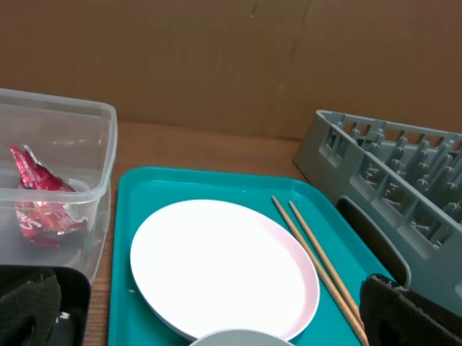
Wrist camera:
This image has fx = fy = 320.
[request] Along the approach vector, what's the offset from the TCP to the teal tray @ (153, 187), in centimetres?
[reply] 30.1 centimetres.
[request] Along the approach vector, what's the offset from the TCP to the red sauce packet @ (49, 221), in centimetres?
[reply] 11.6 centimetres.
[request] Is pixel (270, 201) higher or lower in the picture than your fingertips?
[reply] In the picture, pixel (270, 201) appears higher than the fingertips.
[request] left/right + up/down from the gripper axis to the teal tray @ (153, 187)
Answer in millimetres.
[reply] The sideways and vertical offset from the gripper's axis to the teal tray @ (153, 187) is 77 millimetres to the left and 128 millimetres down.
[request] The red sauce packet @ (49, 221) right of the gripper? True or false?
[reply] false
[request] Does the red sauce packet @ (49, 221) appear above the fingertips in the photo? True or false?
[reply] True.
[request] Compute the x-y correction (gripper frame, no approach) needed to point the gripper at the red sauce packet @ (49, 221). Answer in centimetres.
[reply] Go 11.5 centimetres to the left and 5.6 centimetres down.
